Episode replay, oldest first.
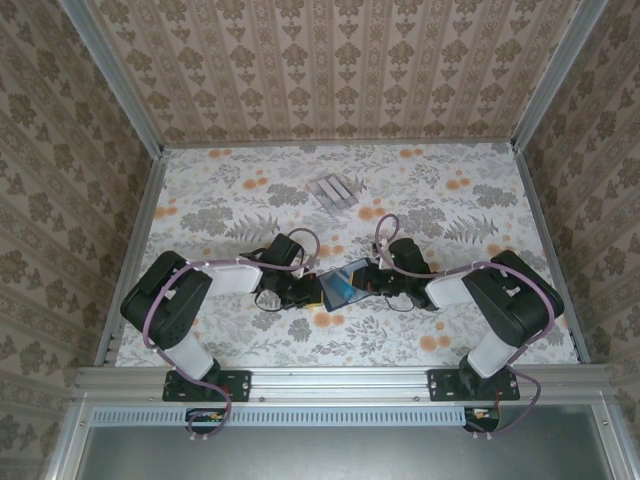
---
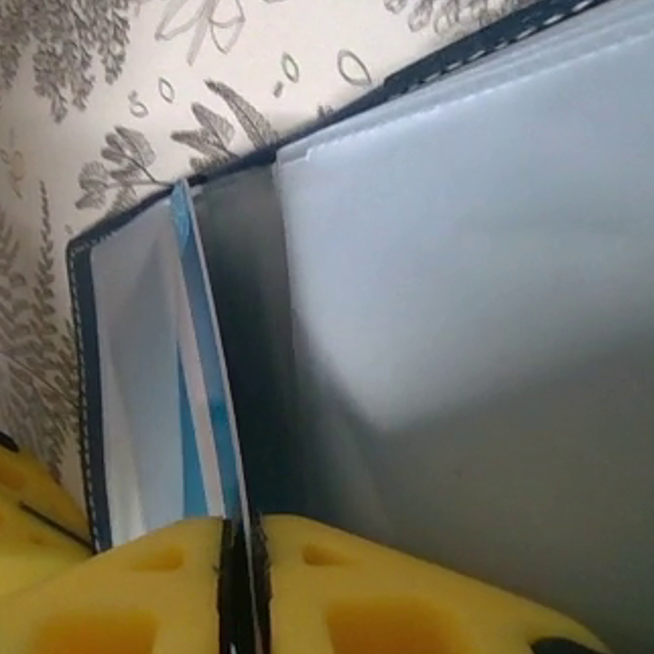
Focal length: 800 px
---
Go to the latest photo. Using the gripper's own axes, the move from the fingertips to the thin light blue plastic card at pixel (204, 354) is 0.005 m to the left, 0.010 m up and 0.028 m forward.
